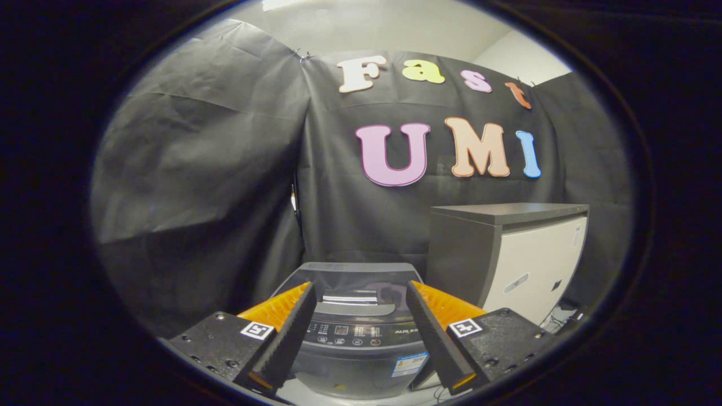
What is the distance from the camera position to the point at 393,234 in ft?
2.268

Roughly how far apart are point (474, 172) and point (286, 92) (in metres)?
0.842

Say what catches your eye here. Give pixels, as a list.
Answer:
- washing machine (352, 361)
- grey cabinet (507, 254)
- control panel (352, 332)

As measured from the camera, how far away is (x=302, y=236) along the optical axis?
26.50 inches

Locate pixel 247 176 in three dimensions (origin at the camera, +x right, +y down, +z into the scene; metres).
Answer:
(-0.320, -0.106, 0.419)

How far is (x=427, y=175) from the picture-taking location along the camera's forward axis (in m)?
0.668

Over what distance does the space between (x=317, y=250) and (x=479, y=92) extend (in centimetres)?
116.7

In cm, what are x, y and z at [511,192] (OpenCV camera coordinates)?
(66.1, -9.6, 64.6)

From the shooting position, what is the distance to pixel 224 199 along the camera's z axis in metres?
0.346

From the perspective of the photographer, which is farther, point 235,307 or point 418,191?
point 418,191

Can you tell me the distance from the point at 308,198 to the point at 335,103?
0.486 m

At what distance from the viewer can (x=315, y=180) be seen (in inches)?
25.96

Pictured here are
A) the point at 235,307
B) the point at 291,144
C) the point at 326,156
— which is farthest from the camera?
the point at 326,156

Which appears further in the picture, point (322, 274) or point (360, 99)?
point (360, 99)

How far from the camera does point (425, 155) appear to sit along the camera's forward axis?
660mm

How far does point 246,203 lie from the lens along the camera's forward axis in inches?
16.73

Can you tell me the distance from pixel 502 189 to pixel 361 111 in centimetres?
71.7

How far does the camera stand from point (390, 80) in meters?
0.646
